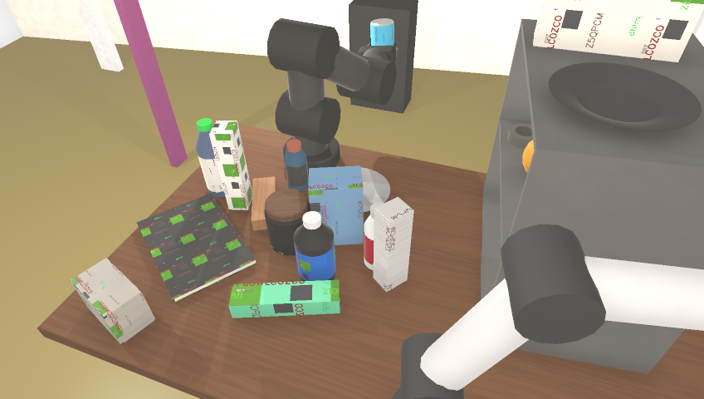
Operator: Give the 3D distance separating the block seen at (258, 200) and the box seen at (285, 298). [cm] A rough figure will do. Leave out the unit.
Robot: 27
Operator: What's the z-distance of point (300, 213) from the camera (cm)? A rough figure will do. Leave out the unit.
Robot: 81
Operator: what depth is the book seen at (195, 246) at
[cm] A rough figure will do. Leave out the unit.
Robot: 88
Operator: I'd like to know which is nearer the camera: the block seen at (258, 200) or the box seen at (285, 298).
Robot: box
